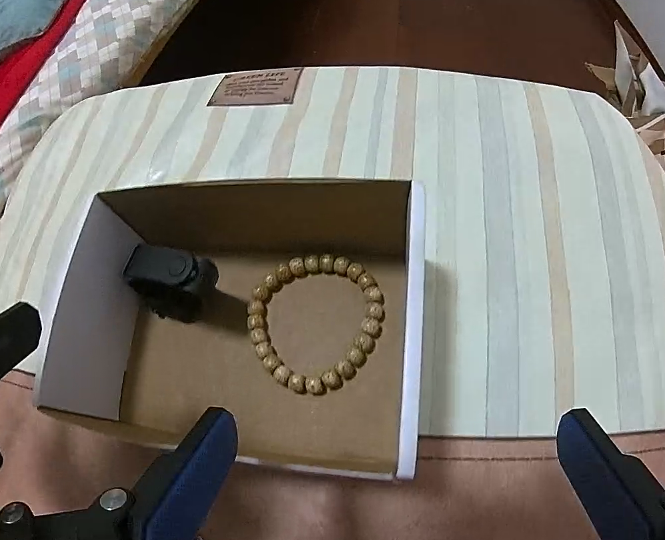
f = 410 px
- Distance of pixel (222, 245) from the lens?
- 243 millimetres.
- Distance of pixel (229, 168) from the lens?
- 284 millimetres.
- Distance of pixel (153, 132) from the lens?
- 318 millimetres.
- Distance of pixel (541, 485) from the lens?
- 170 millimetres.
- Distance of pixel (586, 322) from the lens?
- 200 millimetres.
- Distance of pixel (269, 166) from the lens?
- 278 millimetres.
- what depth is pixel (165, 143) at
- 308 millimetres.
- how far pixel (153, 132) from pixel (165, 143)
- 26 millimetres.
